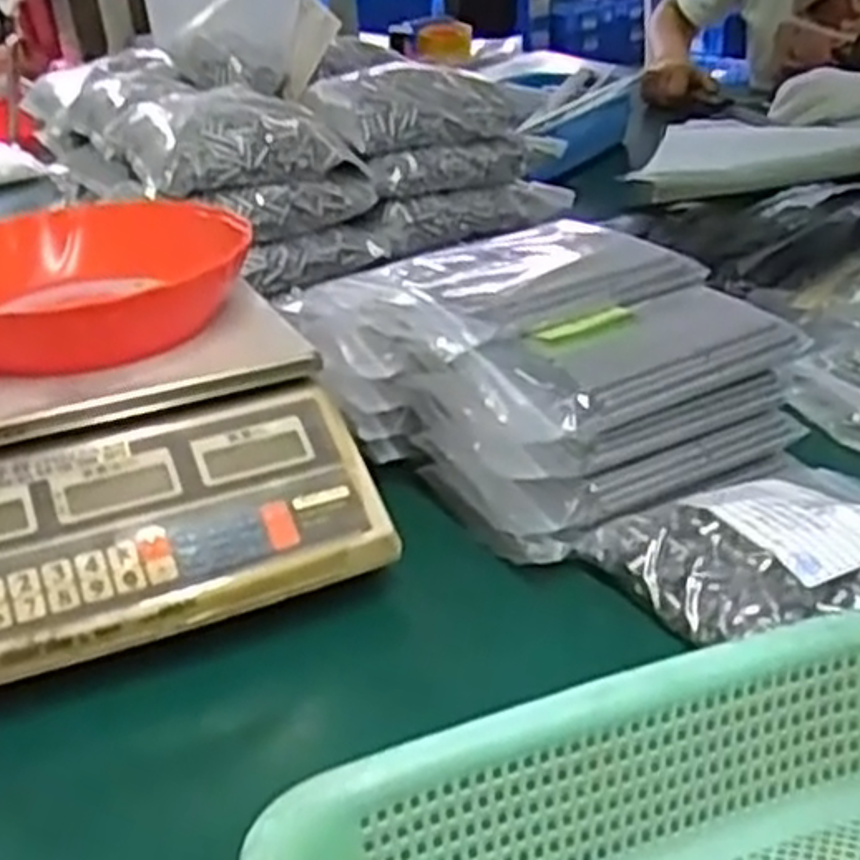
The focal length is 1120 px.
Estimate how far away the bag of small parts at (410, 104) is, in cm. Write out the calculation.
Opposite edges: (322, 120), (506, 91)
Real span ≈ 16.9 cm
Apparent span = sqrt((506 - 322)^2 + (120 - 91)^2) = 186 px
Depth = focal length * real span / apparent span = 1120 * 16.9 / 186 = 101.8 cm
